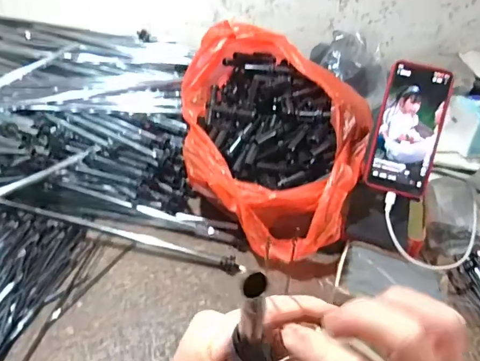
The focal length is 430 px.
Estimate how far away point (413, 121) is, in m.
0.54
